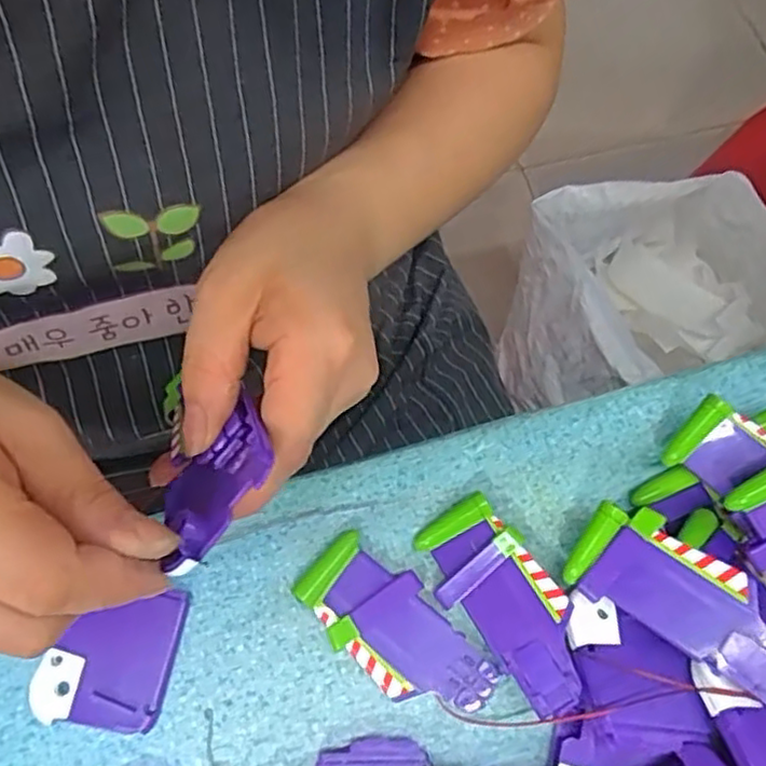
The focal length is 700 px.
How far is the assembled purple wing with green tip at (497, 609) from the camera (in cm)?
29.7
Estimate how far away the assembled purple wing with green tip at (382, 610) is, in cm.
29.7
